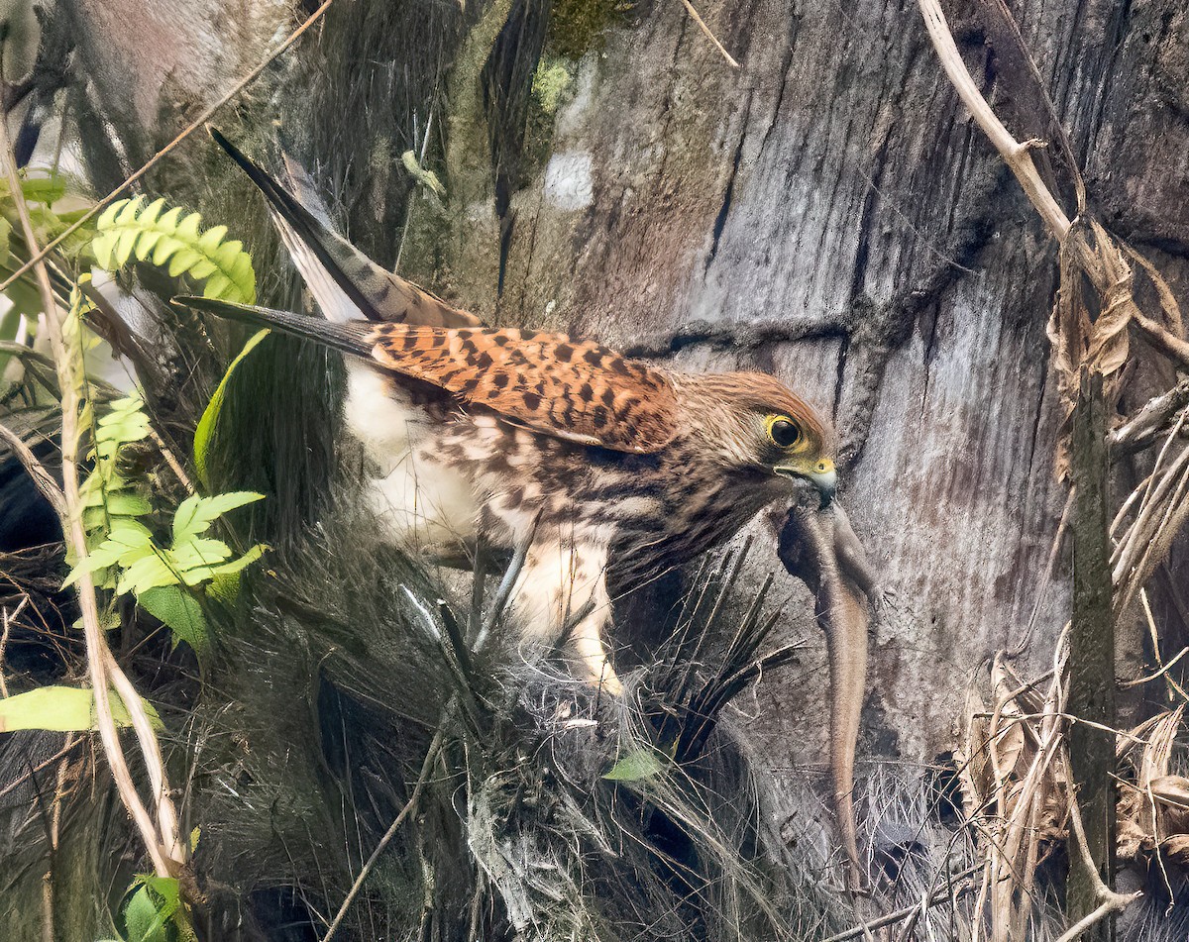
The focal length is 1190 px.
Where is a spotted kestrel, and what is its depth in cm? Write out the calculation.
Pixel: (560, 455)
Endpoints: (184, 302), (826, 497)
Size in the image = √((826 - 184)² + (497 - 302)²) = 671 px
Real size ≈ 23.0 cm
Depth = focal length × real size / size in the image = 1190 × 23.0 / 671 = 40.8 cm
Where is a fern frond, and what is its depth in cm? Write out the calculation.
Pixel: (174, 248)
Endpoints: (99, 218), (255, 277)
Size in the image = √((255 - 99)² + (277 - 218)²) = 167 px
Real size ≈ 5.7 cm
Depth = focal length × real size / size in the image = 1190 × 5.7 / 167 = 40.6 cm
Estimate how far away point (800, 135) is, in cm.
40.4
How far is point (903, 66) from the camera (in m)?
0.398
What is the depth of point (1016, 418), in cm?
40.6
